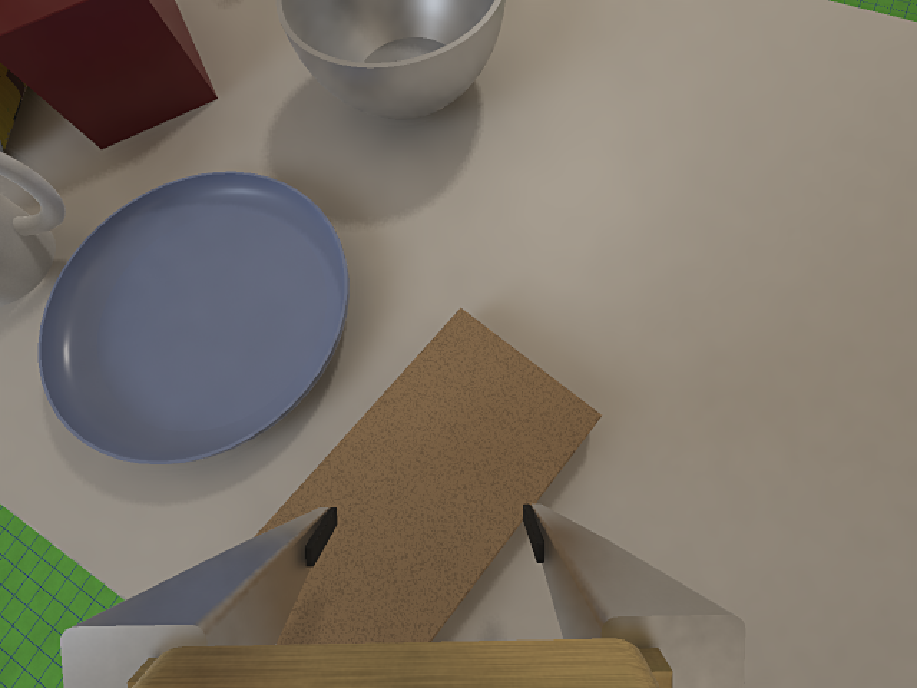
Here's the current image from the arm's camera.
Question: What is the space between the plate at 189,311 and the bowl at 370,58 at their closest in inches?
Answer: 2.2

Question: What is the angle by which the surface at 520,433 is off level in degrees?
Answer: 0

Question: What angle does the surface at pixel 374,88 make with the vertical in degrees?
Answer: 7

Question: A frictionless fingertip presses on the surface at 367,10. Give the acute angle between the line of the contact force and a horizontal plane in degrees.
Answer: 36

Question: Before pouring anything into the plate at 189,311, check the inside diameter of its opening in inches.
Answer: 6.3

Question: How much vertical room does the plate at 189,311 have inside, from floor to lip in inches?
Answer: 0.6

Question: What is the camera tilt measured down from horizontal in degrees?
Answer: 71

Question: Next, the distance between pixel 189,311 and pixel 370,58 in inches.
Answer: 7.9

